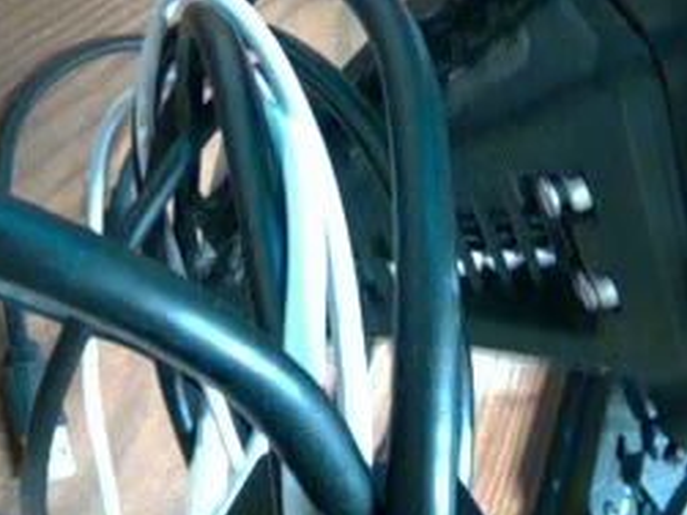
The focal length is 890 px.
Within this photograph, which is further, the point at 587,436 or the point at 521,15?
the point at 587,436

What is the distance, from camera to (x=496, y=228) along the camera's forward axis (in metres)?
0.137

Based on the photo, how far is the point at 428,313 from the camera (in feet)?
0.238

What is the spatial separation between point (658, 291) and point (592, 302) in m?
0.011

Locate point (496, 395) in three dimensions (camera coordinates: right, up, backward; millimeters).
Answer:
(66, -59, -388)

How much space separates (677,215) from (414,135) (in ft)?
0.184

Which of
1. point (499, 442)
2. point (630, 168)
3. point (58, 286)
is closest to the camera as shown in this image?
point (58, 286)

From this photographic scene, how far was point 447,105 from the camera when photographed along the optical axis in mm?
127

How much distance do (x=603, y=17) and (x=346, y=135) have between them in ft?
0.136

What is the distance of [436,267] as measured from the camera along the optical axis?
0.074 metres

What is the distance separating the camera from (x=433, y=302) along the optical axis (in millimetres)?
73

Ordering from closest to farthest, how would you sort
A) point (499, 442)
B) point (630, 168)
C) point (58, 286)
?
point (58, 286) → point (630, 168) → point (499, 442)

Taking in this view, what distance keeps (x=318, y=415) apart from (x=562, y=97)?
65mm

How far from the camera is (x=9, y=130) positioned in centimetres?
24.4

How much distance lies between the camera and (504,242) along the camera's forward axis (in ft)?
0.453

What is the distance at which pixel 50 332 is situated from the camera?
0.764 feet

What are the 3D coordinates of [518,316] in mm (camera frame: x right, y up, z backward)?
(28, -9, -142)

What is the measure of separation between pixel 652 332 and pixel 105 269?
0.099 meters

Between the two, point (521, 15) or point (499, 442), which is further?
point (499, 442)

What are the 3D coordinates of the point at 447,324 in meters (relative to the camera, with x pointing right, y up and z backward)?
(0.008, -0.005, -0.073)

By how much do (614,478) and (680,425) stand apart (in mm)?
51

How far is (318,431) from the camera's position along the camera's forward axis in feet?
0.220

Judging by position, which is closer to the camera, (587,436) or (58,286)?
(58,286)
